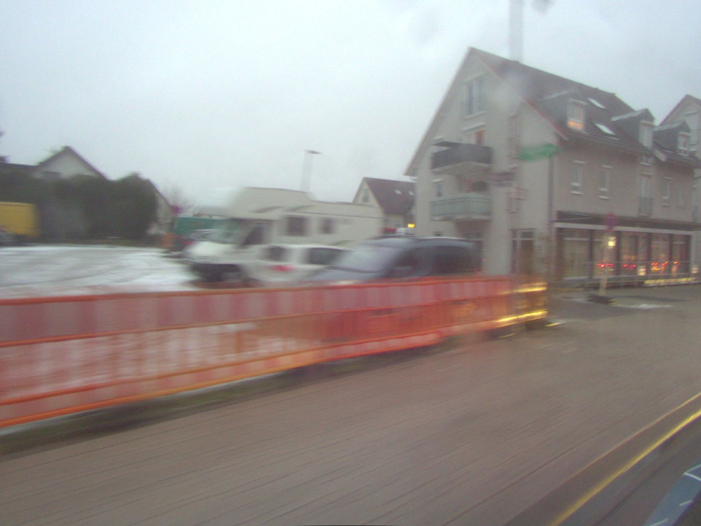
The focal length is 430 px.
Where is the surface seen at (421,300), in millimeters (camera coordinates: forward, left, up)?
(6274, -1026, -516)

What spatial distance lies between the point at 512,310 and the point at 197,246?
884 cm

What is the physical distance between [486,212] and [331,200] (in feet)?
41.9

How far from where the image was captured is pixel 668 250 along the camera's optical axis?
26.0 meters

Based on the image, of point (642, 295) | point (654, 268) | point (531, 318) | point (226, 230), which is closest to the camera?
point (531, 318)

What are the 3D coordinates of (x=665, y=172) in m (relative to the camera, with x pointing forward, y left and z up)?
(25.39, -18.36, 5.10)

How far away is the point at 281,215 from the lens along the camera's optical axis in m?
12.9

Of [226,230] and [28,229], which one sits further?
[28,229]

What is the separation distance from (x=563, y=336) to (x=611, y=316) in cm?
404

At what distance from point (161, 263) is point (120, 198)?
1369 cm

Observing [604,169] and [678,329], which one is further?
[604,169]

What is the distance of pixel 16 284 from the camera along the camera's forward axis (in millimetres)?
10602

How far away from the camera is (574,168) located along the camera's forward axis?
69.4ft

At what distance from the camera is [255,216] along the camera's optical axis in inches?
487

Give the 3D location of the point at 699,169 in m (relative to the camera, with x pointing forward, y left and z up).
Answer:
(27.40, -21.99, 5.68)

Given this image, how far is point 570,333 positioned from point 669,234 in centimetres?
2307

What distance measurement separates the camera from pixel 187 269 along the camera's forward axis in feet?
41.5

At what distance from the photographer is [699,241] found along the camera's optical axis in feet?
106

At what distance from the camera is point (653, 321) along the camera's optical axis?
10483mm

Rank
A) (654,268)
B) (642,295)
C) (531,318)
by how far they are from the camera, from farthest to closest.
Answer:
(654,268) > (642,295) > (531,318)

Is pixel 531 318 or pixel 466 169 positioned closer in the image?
pixel 531 318

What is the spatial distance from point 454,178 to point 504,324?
785 inches

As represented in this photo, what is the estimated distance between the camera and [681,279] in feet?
78.4
